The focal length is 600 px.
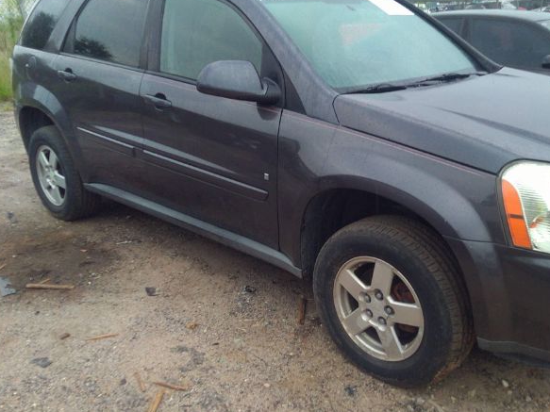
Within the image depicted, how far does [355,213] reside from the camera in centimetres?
301

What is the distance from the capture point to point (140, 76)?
3707mm

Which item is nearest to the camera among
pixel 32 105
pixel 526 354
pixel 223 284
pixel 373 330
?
pixel 526 354

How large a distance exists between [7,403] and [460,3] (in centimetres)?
1873

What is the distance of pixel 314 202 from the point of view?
114 inches

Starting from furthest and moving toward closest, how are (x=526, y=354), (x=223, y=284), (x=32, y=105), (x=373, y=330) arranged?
(x=32, y=105)
(x=223, y=284)
(x=373, y=330)
(x=526, y=354)

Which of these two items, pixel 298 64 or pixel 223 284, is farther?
pixel 223 284

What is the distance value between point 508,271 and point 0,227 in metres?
3.95

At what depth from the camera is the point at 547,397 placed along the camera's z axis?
2.68 meters

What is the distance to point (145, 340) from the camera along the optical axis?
3.21m

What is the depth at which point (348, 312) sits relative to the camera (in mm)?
2870

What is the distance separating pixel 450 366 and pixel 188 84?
6.72ft

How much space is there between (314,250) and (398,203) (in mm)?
675

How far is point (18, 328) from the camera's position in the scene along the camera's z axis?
133 inches

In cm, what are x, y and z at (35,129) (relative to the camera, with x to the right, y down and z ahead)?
(-193, -62, 499)

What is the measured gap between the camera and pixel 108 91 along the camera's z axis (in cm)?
389

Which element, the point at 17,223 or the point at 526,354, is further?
the point at 17,223

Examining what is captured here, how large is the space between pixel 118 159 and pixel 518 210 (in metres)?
2.66

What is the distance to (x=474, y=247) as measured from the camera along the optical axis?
2.27 metres

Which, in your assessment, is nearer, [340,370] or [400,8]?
[340,370]

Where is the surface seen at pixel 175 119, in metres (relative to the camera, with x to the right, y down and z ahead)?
(-0.56, -0.49, 3.45)

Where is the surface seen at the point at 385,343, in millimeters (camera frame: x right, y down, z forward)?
(499, 622, 2716)

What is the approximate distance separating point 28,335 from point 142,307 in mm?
603
